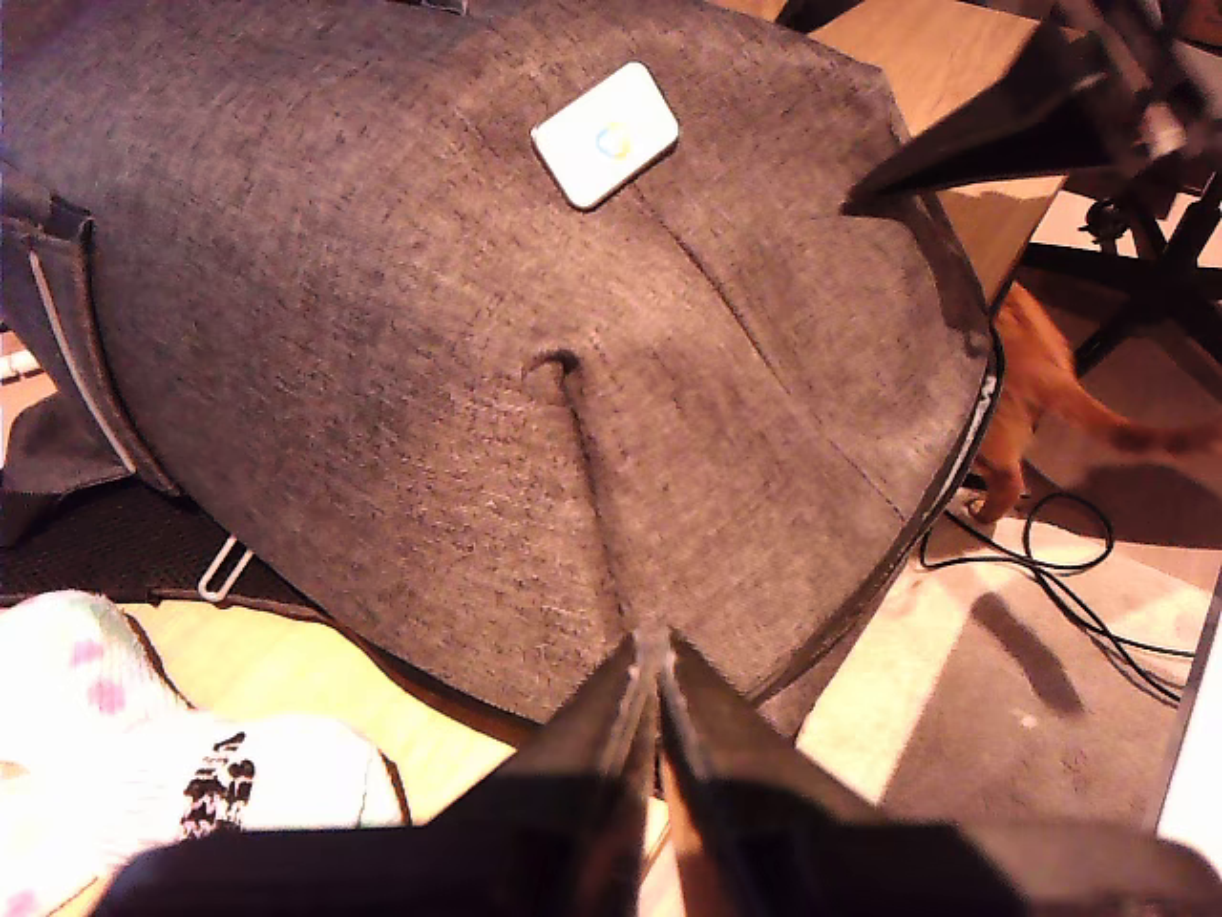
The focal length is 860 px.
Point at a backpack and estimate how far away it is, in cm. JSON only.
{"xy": [384, 344], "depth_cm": 24.8}
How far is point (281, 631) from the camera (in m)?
0.366
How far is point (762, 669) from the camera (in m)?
0.275
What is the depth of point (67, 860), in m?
0.297
